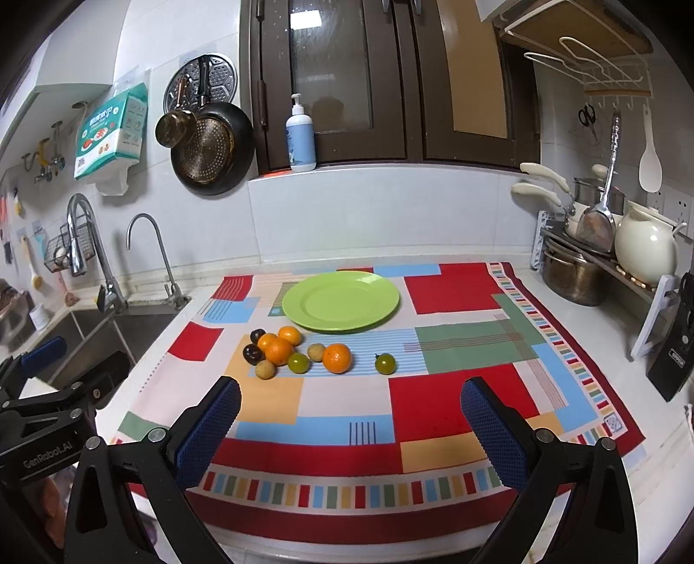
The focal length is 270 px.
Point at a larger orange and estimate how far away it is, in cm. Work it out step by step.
Pixel: (336, 357)
Edge pixels: (337, 343), (337, 373)
Apparent span = 373 − 343 = 30 px
Physical span ≈ 4.0 cm
Depth = focal length × physical span ÷ apparent span = 270 × 4.0 ÷ 30 = 36.0 cm
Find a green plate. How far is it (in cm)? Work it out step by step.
Pixel: (345, 300)
Edge pixels: (282, 301), (398, 301)
Apparent span = 398 − 282 = 116 px
Physical span ≈ 21.8 cm
Depth = focal length × physical span ÷ apparent span = 270 × 21.8 ÷ 116 = 50.7 cm
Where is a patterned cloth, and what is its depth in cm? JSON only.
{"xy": [358, 457], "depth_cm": 24.1}
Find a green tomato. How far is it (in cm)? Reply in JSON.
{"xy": [384, 363], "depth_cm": 34.0}
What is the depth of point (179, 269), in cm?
63.5
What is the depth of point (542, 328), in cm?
39.2
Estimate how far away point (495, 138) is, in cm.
52.3
